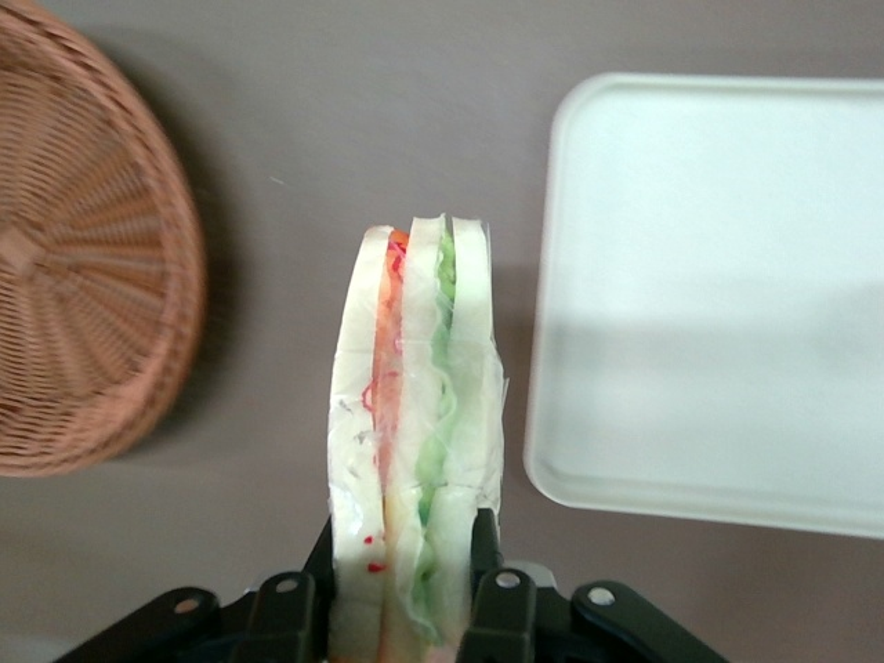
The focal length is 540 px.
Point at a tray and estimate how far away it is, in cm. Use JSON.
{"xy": [718, 296], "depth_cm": 31.9}
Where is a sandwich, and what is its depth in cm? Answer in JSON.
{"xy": [412, 442], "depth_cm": 15.0}
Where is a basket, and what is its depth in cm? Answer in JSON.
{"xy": [83, 318], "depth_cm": 35.8}
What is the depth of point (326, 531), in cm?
13.9
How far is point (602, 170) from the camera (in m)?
0.311
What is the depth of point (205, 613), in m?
0.103
